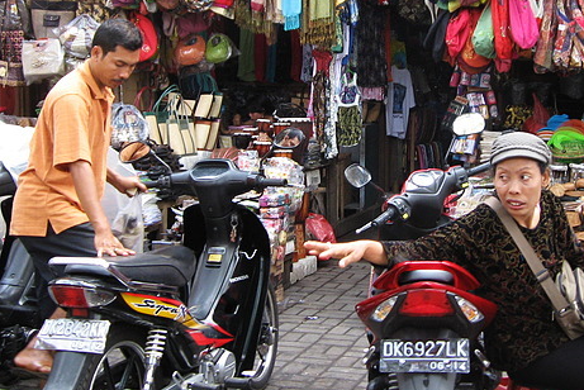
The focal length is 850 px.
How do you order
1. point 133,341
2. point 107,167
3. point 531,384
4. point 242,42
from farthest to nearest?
point 242,42 → point 107,167 → point 133,341 → point 531,384

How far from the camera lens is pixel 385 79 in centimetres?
883

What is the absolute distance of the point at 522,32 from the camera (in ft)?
21.6

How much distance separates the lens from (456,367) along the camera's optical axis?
2.84 m

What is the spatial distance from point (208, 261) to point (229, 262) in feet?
0.34

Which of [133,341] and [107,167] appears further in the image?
[107,167]

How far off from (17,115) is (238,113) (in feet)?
7.54

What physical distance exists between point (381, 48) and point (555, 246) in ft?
19.4

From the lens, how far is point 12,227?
388cm

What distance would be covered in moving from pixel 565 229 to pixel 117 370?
1901 millimetres

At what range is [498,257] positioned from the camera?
294 cm

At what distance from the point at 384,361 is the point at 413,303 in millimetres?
231

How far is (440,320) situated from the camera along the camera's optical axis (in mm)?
2821

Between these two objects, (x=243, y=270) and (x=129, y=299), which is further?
(x=243, y=270)

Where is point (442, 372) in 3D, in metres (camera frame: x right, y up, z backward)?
(0.51, -0.60, -2.86)

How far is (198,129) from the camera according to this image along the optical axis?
778cm

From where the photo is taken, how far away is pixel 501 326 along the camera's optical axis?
3016 mm

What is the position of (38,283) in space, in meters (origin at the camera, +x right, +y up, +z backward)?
(-1.23, -0.42, -4.31)

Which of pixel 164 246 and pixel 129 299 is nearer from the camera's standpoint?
pixel 129 299

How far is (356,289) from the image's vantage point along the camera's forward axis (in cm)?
700

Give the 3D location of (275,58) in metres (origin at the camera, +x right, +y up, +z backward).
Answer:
(-0.17, 1.41, -8.83)

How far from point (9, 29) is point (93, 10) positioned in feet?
3.41

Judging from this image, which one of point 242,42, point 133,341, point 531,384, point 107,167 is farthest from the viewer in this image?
point 242,42
